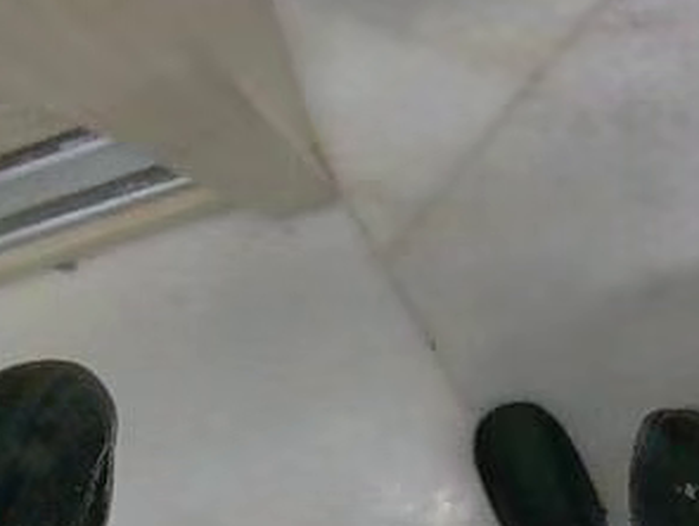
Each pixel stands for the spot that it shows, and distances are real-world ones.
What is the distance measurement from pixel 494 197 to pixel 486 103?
0.063m

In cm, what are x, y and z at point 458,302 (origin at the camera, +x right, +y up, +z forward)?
(7.4, -2.8, 67.0)

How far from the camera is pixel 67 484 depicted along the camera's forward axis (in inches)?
3.25

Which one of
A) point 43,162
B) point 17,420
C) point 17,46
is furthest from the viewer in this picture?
point 43,162

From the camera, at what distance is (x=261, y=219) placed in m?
0.684

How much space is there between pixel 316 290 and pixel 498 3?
226 mm

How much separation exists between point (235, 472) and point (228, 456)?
0.043 feet

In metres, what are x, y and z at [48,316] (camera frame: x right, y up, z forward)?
(-0.221, -0.039, 0.699)

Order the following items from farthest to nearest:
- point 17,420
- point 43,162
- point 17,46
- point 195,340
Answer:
point 195,340 → point 43,162 → point 17,46 → point 17,420

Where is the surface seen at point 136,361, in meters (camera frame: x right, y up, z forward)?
(-0.155, -0.072, 0.691)

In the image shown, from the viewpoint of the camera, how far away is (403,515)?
669 mm

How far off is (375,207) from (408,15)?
0.130 meters

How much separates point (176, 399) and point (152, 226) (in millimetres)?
124

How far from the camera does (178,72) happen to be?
0.298 m

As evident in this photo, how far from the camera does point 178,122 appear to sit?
0.339 m

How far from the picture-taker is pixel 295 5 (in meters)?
0.684

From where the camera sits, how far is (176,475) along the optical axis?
68.5 cm

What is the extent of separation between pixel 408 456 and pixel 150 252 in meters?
0.234

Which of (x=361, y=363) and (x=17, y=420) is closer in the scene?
(x=17, y=420)

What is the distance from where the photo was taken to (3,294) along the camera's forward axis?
2.312 feet

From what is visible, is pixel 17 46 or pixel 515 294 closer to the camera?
pixel 17 46

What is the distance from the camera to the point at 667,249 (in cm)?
65.8

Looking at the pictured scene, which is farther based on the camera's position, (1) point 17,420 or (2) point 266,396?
(2) point 266,396
